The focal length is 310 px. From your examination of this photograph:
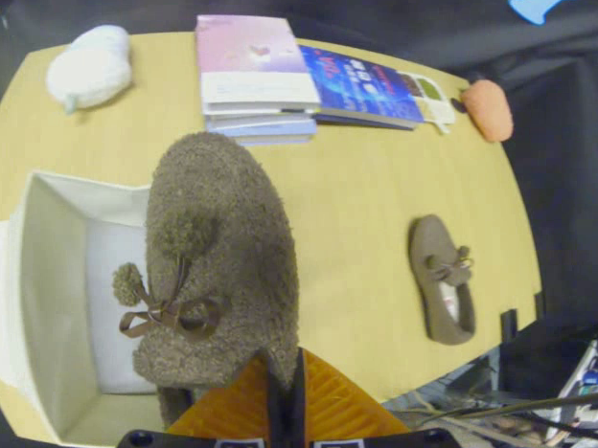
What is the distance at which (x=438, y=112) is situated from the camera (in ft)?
2.09

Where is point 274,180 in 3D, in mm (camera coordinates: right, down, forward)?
(-35, -72, 447)

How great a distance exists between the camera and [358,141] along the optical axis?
20.76 inches

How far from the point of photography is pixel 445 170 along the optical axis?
0.59 m

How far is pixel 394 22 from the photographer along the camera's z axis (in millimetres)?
633

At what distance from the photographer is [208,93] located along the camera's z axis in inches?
13.73

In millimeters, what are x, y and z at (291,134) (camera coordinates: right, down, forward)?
(-10, -152, 448)

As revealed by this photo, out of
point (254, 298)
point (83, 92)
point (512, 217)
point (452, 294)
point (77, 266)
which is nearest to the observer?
point (254, 298)

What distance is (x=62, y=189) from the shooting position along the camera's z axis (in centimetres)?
21.1

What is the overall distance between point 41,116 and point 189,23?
43.1cm

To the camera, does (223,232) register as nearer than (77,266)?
Yes

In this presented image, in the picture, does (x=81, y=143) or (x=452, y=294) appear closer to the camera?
(x=81, y=143)

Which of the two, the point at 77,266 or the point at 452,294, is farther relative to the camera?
the point at 452,294

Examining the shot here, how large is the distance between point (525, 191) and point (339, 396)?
135.8 centimetres

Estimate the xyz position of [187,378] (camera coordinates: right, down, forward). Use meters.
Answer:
(-0.039, 0.062, 0.093)

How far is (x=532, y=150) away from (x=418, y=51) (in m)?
0.66

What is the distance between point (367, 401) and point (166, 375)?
71mm

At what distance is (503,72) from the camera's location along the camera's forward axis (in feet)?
2.60

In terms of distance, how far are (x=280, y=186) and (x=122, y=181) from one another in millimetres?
222

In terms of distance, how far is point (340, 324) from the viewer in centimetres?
41.4

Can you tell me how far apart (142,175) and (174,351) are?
0.35 metres

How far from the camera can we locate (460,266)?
42.0cm

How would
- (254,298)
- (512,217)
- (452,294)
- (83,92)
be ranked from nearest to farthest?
(254,298) → (83,92) → (452,294) → (512,217)
